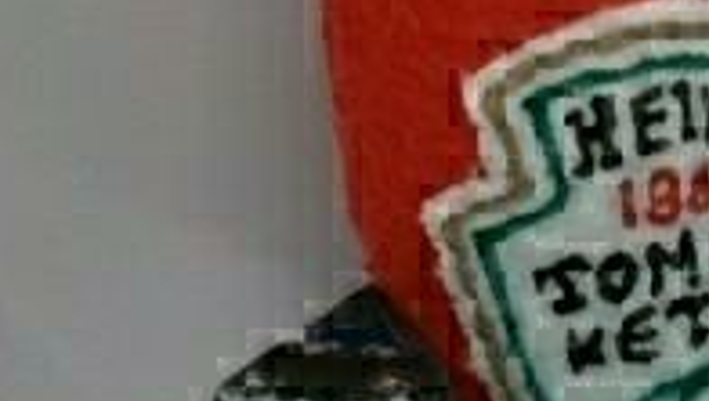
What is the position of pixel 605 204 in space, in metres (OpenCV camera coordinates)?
(0.032, 0.000, 0.142)

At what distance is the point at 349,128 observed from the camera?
0.158 meters

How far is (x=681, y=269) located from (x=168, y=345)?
9.1 centimetres

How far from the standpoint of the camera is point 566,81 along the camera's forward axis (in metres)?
0.143

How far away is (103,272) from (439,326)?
0.072 m

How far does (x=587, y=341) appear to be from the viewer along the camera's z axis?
0.468 ft

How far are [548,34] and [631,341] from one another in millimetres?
41

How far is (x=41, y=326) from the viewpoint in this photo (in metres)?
0.194

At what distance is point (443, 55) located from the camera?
14.8 cm

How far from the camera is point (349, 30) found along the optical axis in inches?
6.17

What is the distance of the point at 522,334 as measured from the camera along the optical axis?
14.3 cm

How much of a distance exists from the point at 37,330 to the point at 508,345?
0.291ft

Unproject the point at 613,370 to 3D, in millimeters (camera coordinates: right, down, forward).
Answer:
(33, 21, 142)

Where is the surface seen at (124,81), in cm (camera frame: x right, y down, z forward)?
(-3.9, -2.0, 18.9)

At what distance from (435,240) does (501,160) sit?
14 mm

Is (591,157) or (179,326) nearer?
(591,157)

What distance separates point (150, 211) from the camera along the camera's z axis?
7.59 inches

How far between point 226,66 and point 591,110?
0.231 ft

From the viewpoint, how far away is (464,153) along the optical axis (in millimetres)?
146
